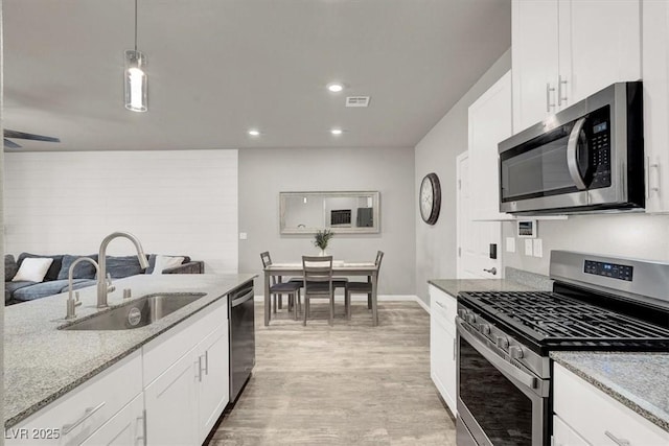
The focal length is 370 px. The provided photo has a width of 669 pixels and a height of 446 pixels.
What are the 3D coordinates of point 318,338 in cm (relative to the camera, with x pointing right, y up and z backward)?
(-18, -129, -412)

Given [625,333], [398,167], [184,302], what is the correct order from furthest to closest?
[398,167] > [184,302] > [625,333]

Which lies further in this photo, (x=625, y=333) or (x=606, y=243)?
(x=606, y=243)

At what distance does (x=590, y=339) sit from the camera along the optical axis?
1.19m

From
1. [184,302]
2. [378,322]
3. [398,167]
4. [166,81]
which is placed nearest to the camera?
[184,302]

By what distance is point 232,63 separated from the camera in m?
2.99

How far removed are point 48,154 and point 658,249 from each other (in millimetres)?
7923

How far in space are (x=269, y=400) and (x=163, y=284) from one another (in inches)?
44.4

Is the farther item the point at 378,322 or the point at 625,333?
the point at 378,322

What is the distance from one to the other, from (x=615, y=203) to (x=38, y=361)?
1.89m

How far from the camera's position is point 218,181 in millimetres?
6305

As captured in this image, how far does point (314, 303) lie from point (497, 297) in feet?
14.1

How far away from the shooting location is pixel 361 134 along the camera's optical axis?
529cm

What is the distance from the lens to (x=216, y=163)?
20.7 feet

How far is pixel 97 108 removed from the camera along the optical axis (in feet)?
13.5

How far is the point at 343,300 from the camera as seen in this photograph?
611 centimetres

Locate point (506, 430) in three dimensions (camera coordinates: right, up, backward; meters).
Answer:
(0.67, -0.81, -1.44)

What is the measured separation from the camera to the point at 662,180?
1.12 m

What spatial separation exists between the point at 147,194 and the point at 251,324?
14.3 ft

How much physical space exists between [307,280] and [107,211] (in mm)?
3984

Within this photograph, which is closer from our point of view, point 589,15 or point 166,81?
point 589,15

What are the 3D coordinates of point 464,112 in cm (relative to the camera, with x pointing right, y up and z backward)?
(132, 113, -377)

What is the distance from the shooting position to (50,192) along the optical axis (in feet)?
20.7
